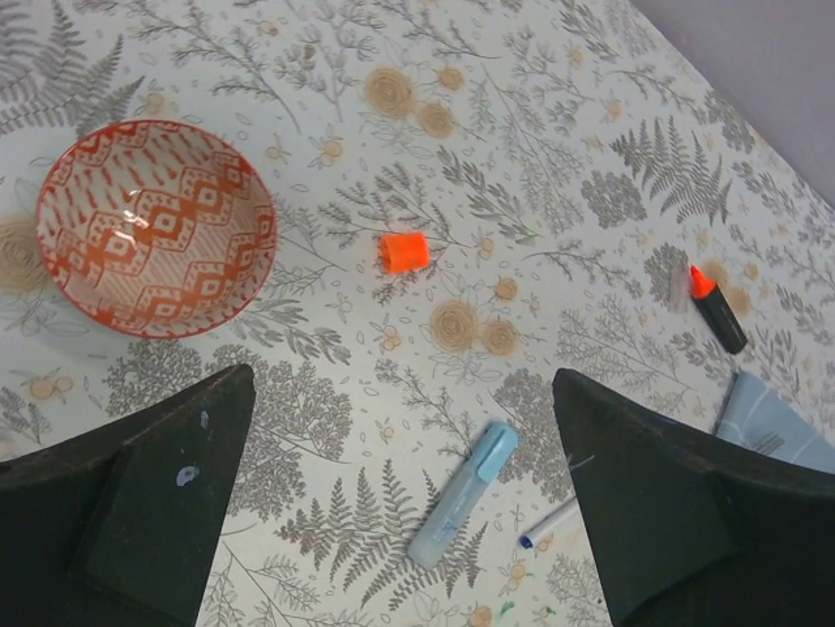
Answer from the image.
> Quick check: width of the orange-red cap? I need it in centimetres. Just the number.
3.5
> how wide would u say the light-blue marker is
I need it in centimetres. Just the number.
2.5
> Which of these is closer to the viewer: the thin white pen or the patterned bowl?
patterned bowl
> Please compute the straight-line distance between the patterned bowl at x=154, y=225 and the thin white pen at x=549, y=524. I need it in centimetres. Just the number.
35.9
